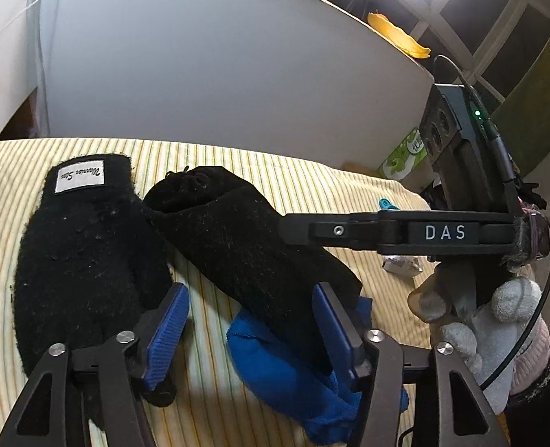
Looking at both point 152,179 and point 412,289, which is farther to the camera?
point 412,289

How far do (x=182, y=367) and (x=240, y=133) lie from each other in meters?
0.61

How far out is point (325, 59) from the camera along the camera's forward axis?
1.623ft

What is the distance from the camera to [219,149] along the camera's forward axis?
24.5 cm

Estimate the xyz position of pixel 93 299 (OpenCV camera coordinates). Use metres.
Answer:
(-0.098, 0.042, 0.105)

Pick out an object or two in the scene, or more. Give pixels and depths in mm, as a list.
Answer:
- blue cloth [285,367]: 129 mm
- black drawstring pouch [241,236]: 147 mm
- white panel [216,73]: 476 mm
- black knit glove [86,261]: 117 mm
- striped cloth [257,163]: 256 mm

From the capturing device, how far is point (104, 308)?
10.5 cm

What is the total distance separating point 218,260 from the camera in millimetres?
133

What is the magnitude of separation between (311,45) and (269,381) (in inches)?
23.64

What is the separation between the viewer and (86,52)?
0.32m

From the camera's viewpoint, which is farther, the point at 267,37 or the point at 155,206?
the point at 267,37

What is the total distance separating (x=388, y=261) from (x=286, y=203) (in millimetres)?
134

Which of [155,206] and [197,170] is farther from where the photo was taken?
[197,170]

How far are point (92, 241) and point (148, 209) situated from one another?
4.4 centimetres

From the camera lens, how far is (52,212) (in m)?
0.12

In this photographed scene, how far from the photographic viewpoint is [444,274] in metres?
0.12

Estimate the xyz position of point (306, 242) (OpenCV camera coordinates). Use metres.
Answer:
(0.017, 0.010, 0.135)

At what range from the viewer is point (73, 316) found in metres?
0.09
